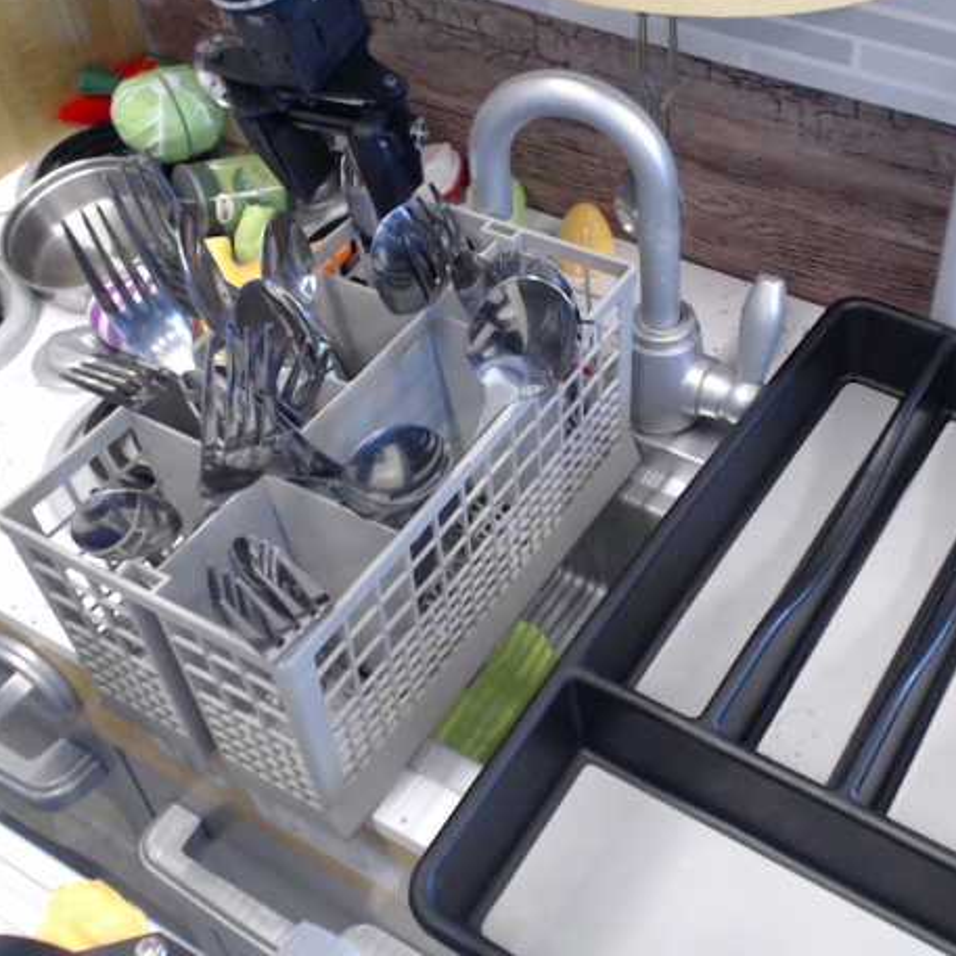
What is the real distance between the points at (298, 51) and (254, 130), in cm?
6.2
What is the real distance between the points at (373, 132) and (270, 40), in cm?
5.2
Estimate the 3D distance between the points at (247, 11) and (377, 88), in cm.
5.6
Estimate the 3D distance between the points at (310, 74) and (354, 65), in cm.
1.9
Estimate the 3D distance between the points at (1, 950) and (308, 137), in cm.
40.8
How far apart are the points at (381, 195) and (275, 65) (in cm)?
6.8
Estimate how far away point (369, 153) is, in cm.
53.3
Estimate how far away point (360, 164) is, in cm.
54.2
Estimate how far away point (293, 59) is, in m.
0.511
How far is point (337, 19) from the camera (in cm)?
52.3
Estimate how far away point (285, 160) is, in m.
0.573
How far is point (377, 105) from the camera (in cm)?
52.6
